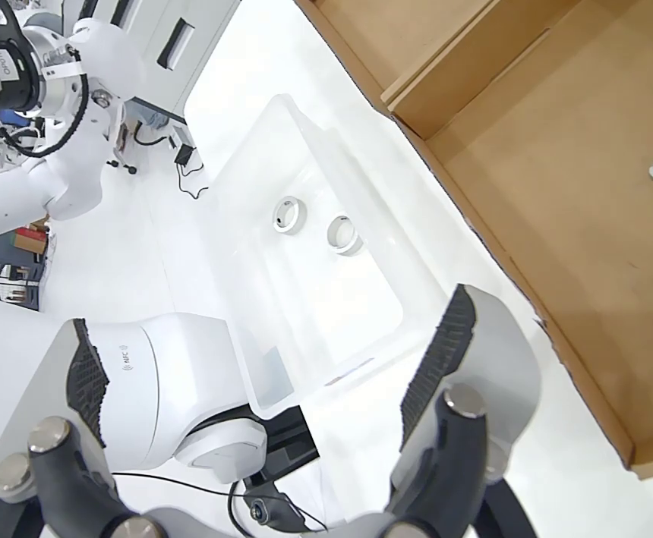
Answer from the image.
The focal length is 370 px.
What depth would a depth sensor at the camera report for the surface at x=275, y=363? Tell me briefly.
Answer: 408 mm or so.
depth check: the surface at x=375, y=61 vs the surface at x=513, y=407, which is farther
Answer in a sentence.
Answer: The more distant is the surface at x=375, y=61.
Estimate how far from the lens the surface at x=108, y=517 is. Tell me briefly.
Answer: About 54 mm.
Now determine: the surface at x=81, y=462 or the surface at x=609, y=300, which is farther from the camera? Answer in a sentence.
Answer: The surface at x=609, y=300 is farther.
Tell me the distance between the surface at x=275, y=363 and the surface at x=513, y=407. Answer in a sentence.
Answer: It's about 355 mm.
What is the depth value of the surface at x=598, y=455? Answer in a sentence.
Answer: The camera is 261 mm from the surface at x=598, y=455.
